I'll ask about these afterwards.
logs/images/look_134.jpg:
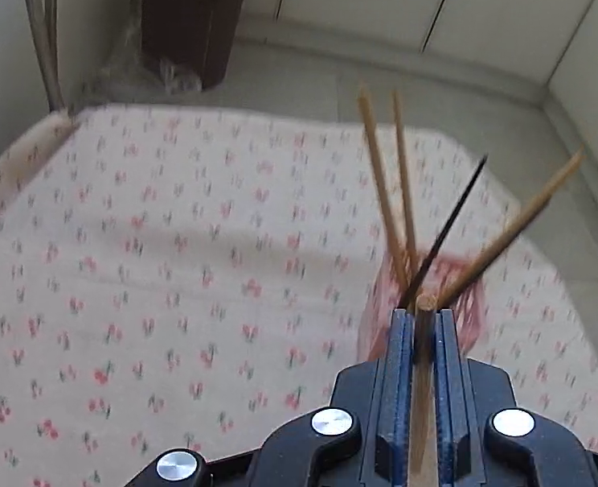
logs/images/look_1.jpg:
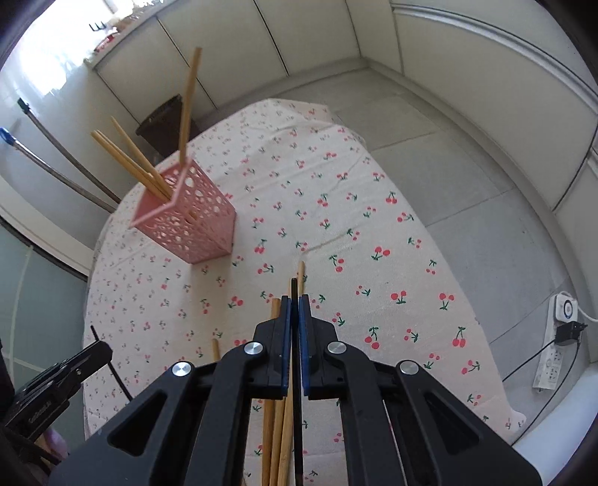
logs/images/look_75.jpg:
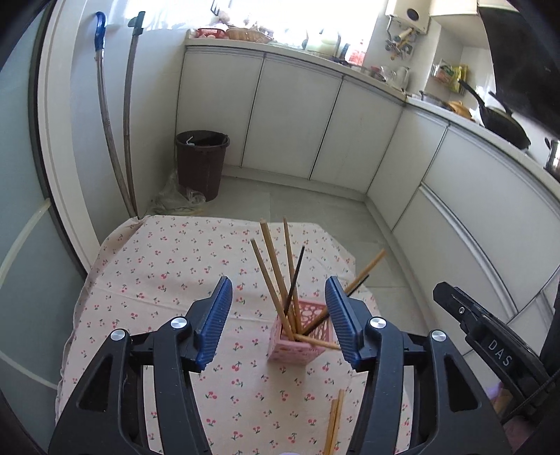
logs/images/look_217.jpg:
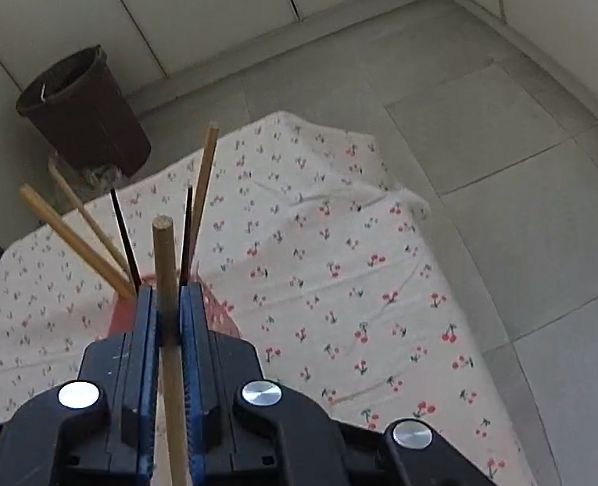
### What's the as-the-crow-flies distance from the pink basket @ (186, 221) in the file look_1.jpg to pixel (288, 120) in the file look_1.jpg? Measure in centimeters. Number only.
25.4

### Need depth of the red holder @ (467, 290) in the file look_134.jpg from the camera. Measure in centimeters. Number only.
35.1

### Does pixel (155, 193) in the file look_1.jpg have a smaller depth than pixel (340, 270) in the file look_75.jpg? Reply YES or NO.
YES

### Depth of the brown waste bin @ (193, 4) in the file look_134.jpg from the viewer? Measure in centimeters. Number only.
87.7

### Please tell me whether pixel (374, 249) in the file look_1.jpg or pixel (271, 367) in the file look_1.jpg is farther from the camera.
pixel (374, 249) in the file look_1.jpg

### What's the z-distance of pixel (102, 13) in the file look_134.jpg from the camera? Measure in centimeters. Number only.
95.1

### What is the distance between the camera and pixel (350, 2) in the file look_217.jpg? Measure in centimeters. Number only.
120.7

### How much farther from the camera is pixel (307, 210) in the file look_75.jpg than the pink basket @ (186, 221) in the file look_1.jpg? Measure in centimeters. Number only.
96.5

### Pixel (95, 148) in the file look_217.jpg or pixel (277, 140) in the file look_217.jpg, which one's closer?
pixel (277, 140) in the file look_217.jpg

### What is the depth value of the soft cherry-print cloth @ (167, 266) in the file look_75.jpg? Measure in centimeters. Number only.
39.0

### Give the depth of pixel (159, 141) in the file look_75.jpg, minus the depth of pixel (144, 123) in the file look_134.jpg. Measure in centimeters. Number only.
26.0

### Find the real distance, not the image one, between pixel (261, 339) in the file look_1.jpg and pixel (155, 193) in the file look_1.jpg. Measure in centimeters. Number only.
22.3

